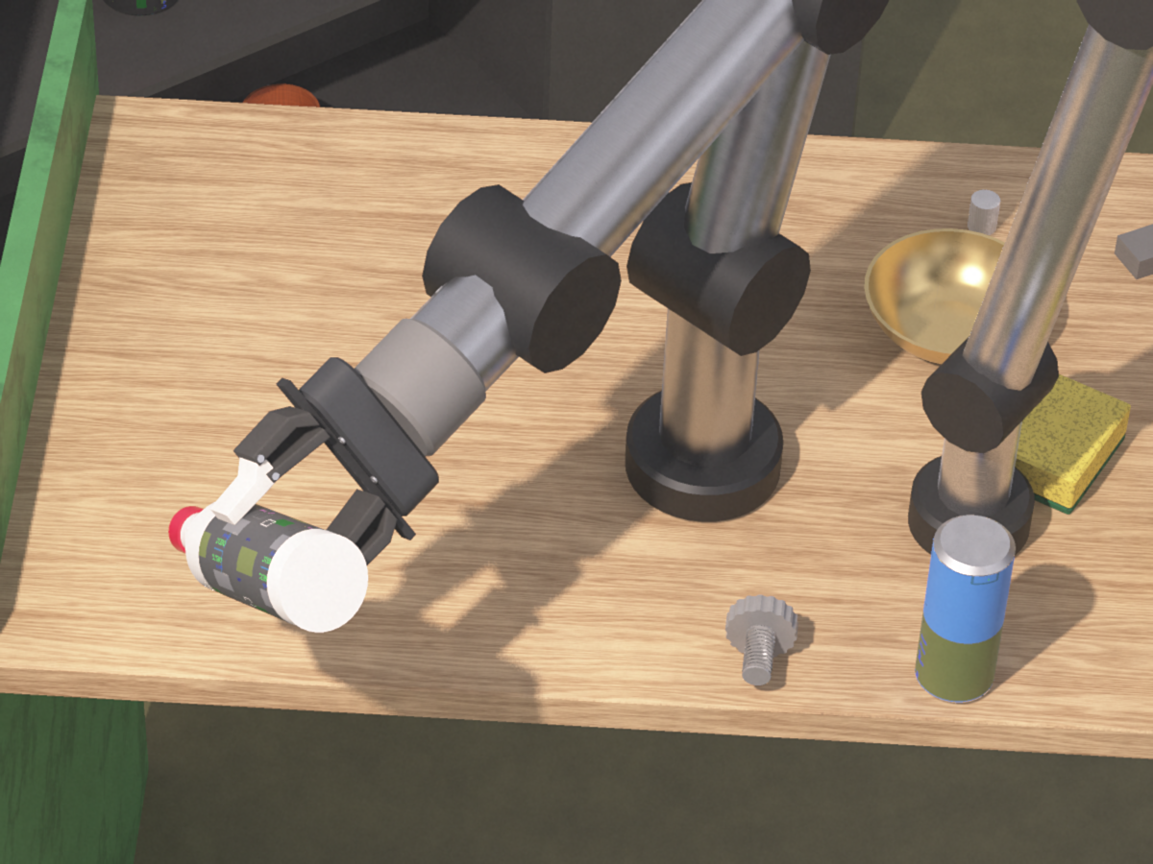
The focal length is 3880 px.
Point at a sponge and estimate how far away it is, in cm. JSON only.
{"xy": [1069, 442], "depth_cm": 270.1}
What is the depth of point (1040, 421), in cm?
271.4
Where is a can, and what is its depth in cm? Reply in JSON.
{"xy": [964, 608], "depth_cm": 250.5}
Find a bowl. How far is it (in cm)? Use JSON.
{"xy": [931, 288], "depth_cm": 284.6}
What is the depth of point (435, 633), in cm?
260.5
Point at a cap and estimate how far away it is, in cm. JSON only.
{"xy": [984, 212], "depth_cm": 288.0}
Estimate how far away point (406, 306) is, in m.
2.825
